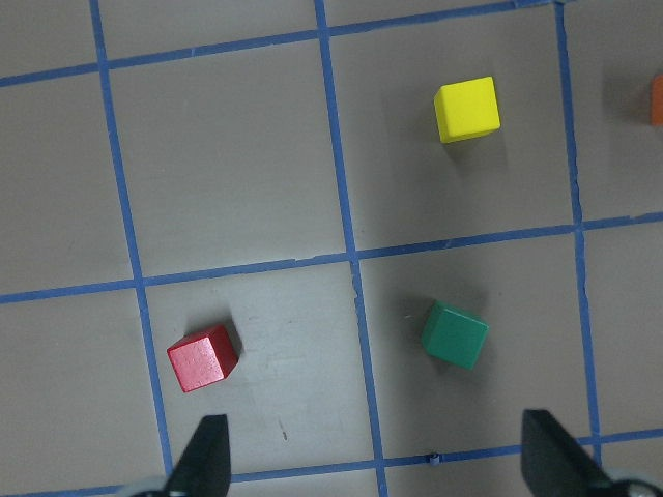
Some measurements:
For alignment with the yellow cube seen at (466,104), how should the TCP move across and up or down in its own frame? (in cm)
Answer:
Move 11.0 centimeters right and 16.1 centimeters up.
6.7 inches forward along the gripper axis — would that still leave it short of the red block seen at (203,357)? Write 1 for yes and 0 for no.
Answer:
1
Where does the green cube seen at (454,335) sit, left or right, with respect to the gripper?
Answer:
right
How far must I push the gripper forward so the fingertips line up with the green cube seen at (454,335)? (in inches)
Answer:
Roughly 12.1 inches ahead of the tips.
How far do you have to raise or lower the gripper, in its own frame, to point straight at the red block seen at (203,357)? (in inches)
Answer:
In gripper coordinates, the vertical correction needed to align with the red block seen at (203,357) is 3.5 inches down.
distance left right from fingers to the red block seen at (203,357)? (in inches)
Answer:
From here, 5.8 inches left.
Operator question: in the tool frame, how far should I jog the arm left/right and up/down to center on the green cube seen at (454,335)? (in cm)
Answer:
The gripper should go 10.3 centimeters right and 6.1 centimeters down.
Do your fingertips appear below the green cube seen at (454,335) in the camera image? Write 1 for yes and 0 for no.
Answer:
1.
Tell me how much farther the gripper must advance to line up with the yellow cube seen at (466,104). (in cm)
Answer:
The yellow cube seen at (466,104): 31.3 centimeters.
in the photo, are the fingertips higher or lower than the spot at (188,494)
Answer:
The fingertips are higher in the photo.
